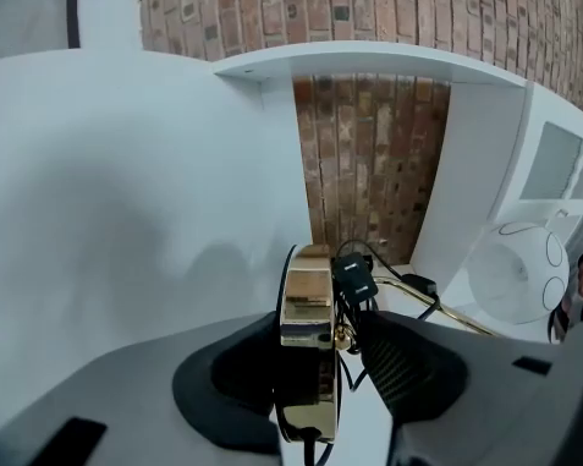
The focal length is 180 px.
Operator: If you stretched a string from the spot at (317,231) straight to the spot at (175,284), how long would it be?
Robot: about 63.6 cm
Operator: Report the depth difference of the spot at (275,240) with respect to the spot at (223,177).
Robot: about 25.7 cm
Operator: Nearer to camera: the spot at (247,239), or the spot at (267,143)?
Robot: the spot at (247,239)
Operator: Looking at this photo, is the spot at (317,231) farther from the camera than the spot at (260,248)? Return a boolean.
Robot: true
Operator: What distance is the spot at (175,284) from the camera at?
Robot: about 16.9 cm
